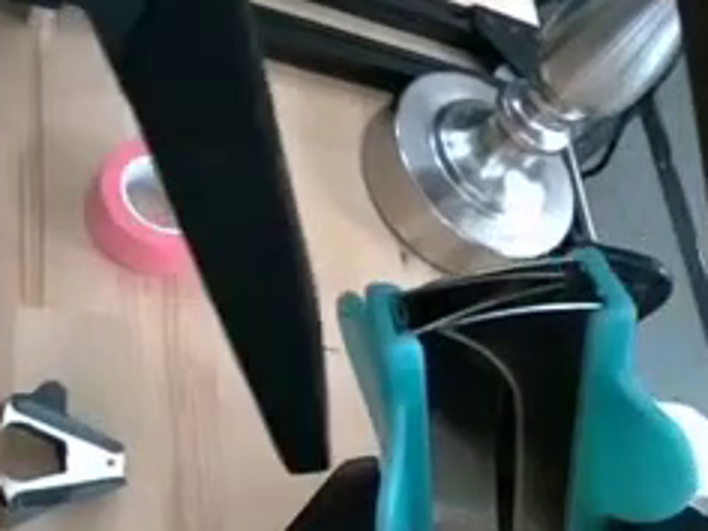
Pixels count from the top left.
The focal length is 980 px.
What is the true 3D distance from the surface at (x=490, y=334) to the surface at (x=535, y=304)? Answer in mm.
5 millimetres

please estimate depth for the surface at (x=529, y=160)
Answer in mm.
553 millimetres

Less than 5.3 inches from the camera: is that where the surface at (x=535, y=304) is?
Yes

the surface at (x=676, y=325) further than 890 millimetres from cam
Yes

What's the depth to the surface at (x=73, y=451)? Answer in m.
0.383 metres

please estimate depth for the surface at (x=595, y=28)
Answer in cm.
47.5 centimetres

